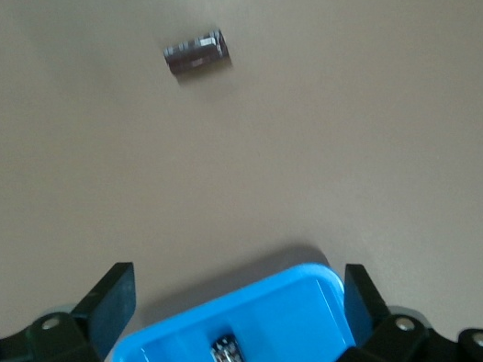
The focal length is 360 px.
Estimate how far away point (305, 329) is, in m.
0.402
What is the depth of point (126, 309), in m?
0.142
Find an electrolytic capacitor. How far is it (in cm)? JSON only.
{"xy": [196, 52], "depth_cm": 35.1}
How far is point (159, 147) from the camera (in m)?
0.386
